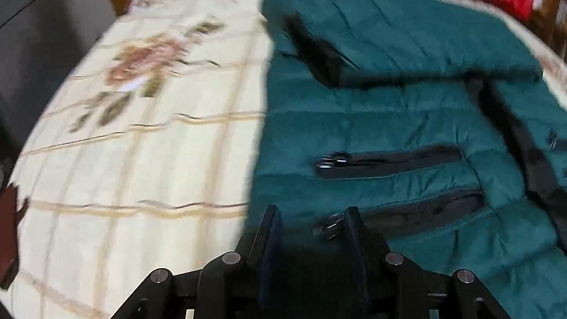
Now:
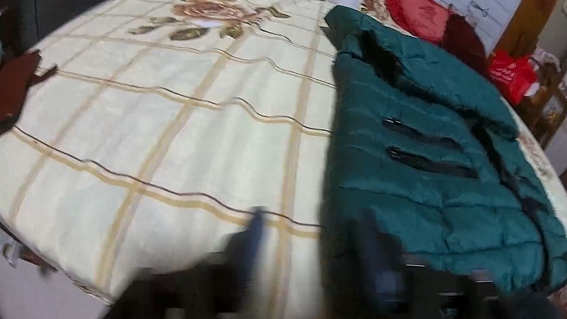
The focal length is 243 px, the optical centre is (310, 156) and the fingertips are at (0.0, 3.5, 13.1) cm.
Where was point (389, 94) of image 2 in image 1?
[330, 106]
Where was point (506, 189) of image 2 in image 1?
[534, 206]
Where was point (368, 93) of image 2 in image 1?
[292, 122]
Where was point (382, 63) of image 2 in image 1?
[316, 58]
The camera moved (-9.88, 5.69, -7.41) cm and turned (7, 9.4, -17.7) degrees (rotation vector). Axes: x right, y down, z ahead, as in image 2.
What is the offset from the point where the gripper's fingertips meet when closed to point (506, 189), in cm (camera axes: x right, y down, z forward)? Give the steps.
In image 1: (534, 206)
Lens distortion: too large to triangulate
Depth by eye ≈ 20.1 cm
Right of the camera ≈ 21.6 cm
Down from the camera ≈ 3.6 cm
From the fingertips = (right, down, depth) − fingertips = (21.6, 3.6, 20.1) − (0.0, 3.5, 13.1) = (21.6, 0.1, 7.0) cm
Would the fingertips close on that exact spot? no
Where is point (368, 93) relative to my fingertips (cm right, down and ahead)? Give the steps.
In image 1: (292, 122)
Lens distortion: small
With the camera's turn undone = (292, 122) rotated by (-7, -9.4, 17.7) degrees = (259, 141)
Shift in x = 259 − 368 = -109 px
Pixels from centre = 259 − 310 = -51 px
Depth = (focal length × move right − pixels from centre × move ahead) / shift = (243 × (-9.88) − (-51) × (-7.41)) / (-109) = (-2400.84 − 377.91) / (-109) = -2778.75 / (-109) = 25.5 cm
Right of the camera ≈ 6.3 cm
Down from the camera ≈ -7.0 cm
From the fingertips = (right, down, depth) − fingertips = (6.3, -7.0, 25.5) − (0.0, 3.5, 13.1) = (6.3, -10.5, 12.4) cm
Would the fingertips close on that exact spot? no
